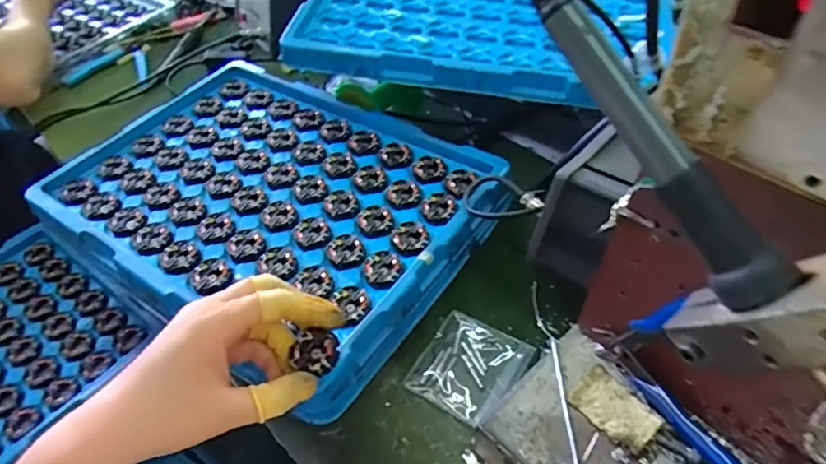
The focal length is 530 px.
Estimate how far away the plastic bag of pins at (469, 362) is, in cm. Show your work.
Edge pixels: (493, 327), (443, 411)
Real span ≈ 7.3 cm
Apparent span = sqrt((493 - 443)^2 + (411 - 327)^2) = 98 px
Depth = focal length * real span / apparent span = 530 * 7.3 / 98 = 39.5 cm
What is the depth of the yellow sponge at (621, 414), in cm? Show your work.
Edge pixels: (582, 378), (651, 439)
Real span ≈ 5.6 cm
Apparent span = sqrt((651 - 582)^2 + (439 - 378)^2) = 92 px
Depth = focal length * real span / apparent span = 530 * 5.6 / 92 = 32.3 cm
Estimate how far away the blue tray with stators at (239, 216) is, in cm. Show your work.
Edge pixels: (51, 173), (358, 398)
Real span ≈ 35.9 cm
Apparent span = sqrt((358 - 51)^2 + (398 - 173)^2) = 381 px
Depth = focal length * real span / apparent span = 530 * 35.9 / 381 = 49.9 cm
